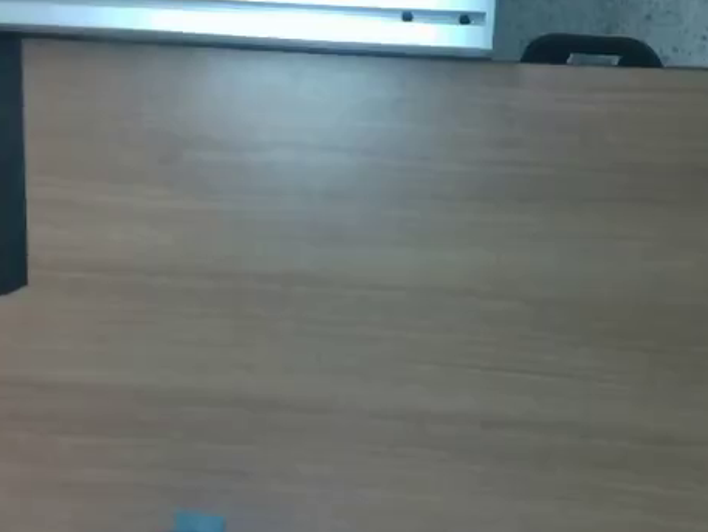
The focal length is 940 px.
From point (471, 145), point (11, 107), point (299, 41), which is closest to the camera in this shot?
point (299, 41)

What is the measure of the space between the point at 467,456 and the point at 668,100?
0.798ft

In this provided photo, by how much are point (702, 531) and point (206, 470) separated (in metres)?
0.310

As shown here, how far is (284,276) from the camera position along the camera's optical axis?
580mm

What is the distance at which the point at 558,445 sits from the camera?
0.573 meters

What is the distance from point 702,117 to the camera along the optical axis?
0.532 meters

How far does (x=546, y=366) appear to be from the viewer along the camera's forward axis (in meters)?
0.566

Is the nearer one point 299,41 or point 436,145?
point 299,41

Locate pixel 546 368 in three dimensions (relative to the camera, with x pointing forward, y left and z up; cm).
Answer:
(56.6, -11.6, -6.2)

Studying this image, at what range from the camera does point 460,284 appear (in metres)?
0.566

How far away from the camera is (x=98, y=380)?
607mm

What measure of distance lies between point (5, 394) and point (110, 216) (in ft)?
0.448

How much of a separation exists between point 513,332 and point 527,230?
0.205 feet

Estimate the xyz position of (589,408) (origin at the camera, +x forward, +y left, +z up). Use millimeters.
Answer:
(567, -143, -86)

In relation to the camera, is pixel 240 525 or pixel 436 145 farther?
pixel 240 525

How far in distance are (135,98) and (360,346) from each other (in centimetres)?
20.0

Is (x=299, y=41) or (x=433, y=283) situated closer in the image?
(x=299, y=41)

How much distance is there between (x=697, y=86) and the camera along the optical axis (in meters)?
0.529

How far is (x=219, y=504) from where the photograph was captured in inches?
24.00

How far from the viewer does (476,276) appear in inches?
22.19

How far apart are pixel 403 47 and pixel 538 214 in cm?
12.7

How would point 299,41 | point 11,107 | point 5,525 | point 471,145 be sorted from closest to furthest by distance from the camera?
point 299,41
point 471,145
point 11,107
point 5,525

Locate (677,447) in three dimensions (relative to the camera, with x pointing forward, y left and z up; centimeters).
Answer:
(56.3, -19.5, -10.9)
